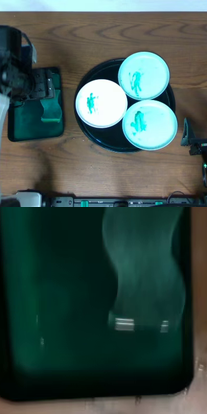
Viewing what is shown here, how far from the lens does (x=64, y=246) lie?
34.6cm

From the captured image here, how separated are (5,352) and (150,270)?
0.164 meters

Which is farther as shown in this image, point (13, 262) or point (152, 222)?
point (13, 262)

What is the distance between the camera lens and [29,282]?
35.5 cm

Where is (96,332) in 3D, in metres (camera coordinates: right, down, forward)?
(-0.005, 0.023, 0.354)

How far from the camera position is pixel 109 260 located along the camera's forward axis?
341 millimetres

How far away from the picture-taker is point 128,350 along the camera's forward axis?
352 mm

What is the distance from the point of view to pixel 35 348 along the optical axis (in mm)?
364

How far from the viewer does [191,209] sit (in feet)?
1.074

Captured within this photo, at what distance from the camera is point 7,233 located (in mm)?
352

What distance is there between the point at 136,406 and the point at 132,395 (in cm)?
1.5

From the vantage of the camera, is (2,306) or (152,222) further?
(2,306)

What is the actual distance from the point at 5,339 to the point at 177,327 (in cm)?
16.8

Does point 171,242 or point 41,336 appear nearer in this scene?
point 171,242

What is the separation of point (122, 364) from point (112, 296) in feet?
0.232

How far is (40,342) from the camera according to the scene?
0.362m

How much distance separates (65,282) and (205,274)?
139 millimetres

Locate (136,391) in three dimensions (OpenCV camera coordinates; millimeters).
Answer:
(35, 84, 354)

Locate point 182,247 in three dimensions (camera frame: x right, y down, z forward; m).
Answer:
(0.075, -0.061, 0.319)

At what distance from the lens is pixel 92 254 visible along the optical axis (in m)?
0.344

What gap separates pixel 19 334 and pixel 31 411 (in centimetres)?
8.2
